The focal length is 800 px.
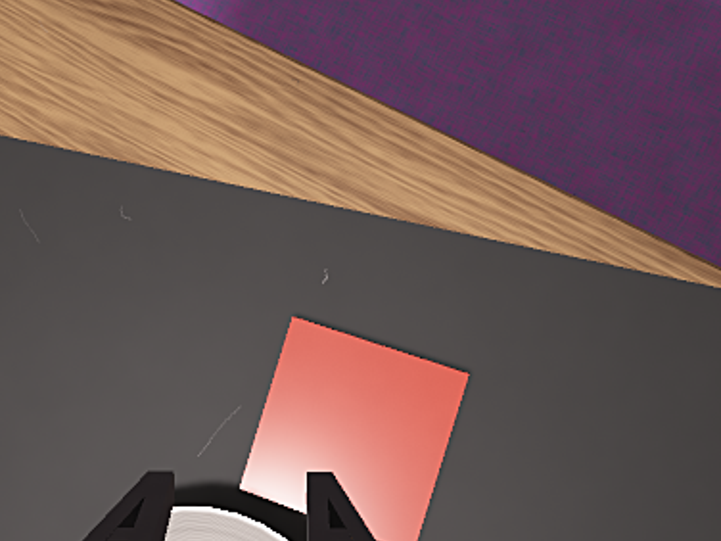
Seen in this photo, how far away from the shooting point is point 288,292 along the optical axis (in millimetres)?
409

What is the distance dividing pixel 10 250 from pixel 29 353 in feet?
0.190

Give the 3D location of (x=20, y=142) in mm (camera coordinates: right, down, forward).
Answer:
(-188, -70, 429)

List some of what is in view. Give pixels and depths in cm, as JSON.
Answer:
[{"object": "tile", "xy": [355, 428], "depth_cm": 40.0}]

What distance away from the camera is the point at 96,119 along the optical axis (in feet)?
1.392

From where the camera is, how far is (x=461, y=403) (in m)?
0.397

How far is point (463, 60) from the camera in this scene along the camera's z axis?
107.9 cm

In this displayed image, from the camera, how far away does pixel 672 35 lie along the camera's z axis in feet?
3.445

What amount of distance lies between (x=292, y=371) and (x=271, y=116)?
0.132 meters

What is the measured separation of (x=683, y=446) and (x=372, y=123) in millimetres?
213

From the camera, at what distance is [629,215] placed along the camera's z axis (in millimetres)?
1048

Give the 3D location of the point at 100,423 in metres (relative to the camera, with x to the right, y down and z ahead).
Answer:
(-0.138, 0.081, 0.418)

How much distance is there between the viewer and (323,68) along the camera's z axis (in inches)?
43.32

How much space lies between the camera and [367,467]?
39.8 cm

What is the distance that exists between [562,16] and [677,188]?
26.8cm
